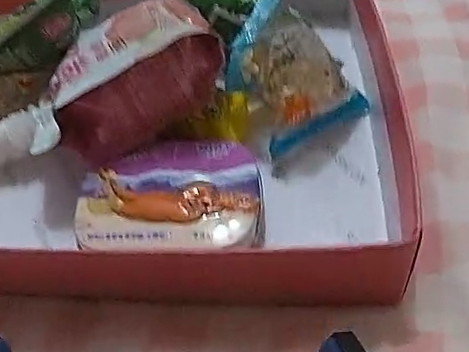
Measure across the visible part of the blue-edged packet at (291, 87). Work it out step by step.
Actual size ≈ 5.0 cm
Edge pixels: (248, 17), (320, 132)
Apparent size = √((320 - 248)² + (132 - 17)²) = 136 px
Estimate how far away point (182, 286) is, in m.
0.148
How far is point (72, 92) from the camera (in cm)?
17.0
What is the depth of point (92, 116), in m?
0.168
